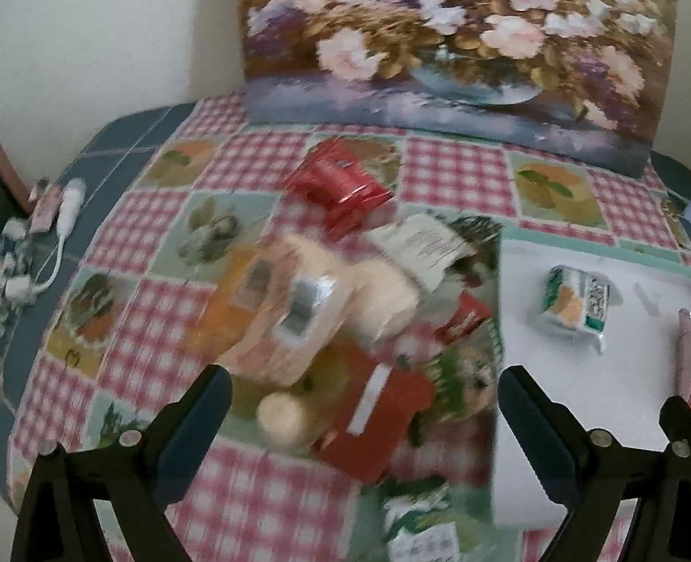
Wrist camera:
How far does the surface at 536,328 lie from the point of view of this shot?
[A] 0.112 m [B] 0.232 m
[B] 0.232 m
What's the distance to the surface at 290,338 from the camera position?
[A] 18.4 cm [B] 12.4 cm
[A] 18.4 cm
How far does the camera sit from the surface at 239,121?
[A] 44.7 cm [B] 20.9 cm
[A] 44.7 cm
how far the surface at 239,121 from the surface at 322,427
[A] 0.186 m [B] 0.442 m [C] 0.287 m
[B] 0.442 m
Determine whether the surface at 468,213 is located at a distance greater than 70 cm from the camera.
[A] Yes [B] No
[B] No
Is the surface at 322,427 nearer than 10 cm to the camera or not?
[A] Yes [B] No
[B] No
